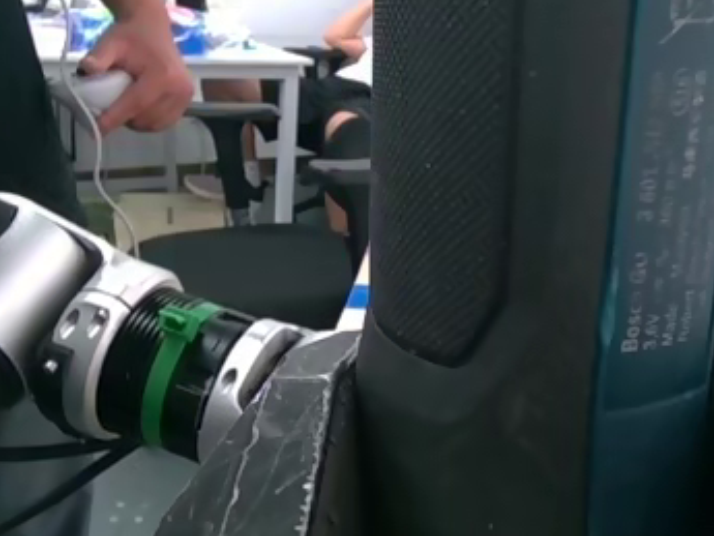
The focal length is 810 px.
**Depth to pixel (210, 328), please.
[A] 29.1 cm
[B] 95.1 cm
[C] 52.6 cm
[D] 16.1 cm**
[A]

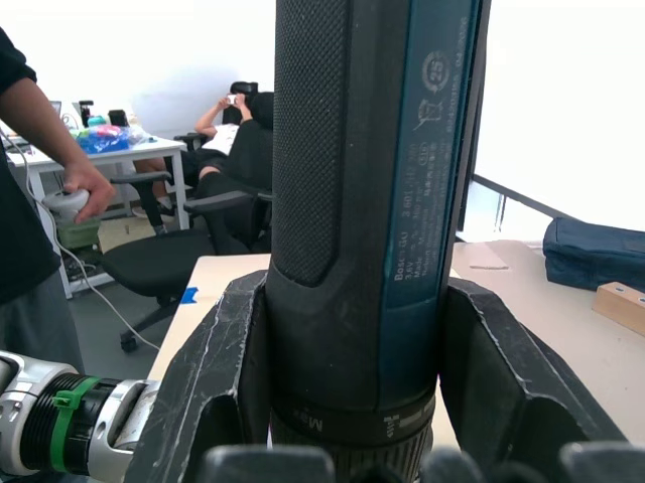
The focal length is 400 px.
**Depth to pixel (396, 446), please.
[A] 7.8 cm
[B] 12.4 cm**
[A]

